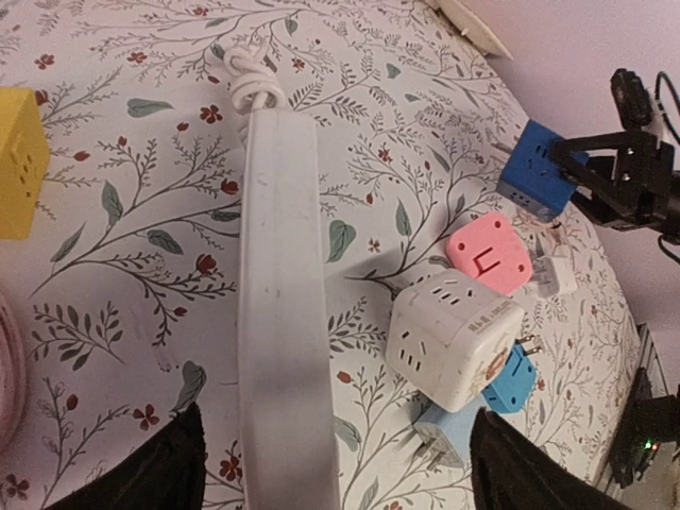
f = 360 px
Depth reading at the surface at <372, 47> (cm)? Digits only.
36

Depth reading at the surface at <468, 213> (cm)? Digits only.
32

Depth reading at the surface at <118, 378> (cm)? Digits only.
15

